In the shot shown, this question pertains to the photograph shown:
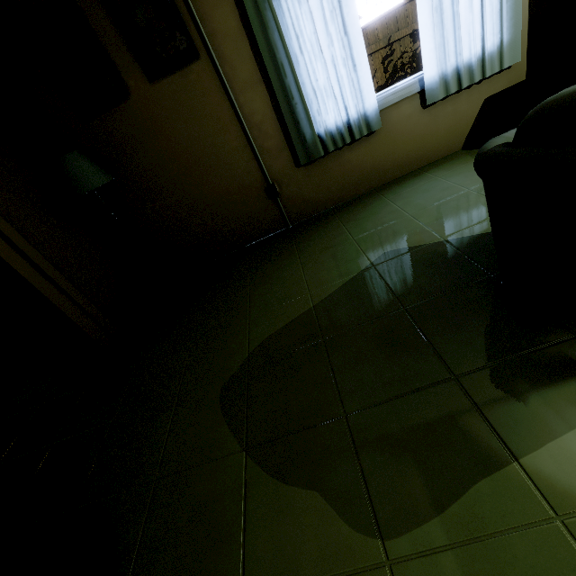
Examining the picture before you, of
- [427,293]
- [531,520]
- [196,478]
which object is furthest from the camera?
[427,293]

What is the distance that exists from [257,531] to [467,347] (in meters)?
1.16

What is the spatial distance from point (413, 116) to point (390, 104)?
0.92ft

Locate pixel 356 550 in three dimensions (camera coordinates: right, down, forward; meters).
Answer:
(0.22, 0.85, 0.93)

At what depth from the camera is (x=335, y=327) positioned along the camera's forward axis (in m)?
1.76

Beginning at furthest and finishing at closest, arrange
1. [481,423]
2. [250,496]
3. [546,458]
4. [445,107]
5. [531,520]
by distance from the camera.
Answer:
[445,107]
[250,496]
[481,423]
[546,458]
[531,520]

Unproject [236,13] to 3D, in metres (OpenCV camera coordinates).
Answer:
(-0.42, -2.21, 2.31)

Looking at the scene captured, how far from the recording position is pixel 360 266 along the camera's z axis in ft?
7.02

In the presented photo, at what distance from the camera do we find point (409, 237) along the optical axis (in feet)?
7.14

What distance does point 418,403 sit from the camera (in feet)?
3.97

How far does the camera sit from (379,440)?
1162mm

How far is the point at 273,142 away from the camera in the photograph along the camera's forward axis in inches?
112

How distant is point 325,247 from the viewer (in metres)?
2.59

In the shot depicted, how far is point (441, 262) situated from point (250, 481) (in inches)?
63.6

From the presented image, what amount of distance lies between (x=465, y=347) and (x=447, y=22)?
2807 millimetres

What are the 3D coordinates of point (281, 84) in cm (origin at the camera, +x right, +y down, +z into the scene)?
(-6, -180, 255)

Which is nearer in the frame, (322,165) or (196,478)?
(196,478)

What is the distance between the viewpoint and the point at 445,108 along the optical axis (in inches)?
111

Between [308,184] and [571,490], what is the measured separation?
288 cm

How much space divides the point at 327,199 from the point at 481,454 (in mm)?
2702

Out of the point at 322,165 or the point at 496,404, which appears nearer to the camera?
the point at 496,404

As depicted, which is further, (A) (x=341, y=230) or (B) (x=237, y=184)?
(B) (x=237, y=184)

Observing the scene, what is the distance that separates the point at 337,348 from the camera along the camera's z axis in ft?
5.31
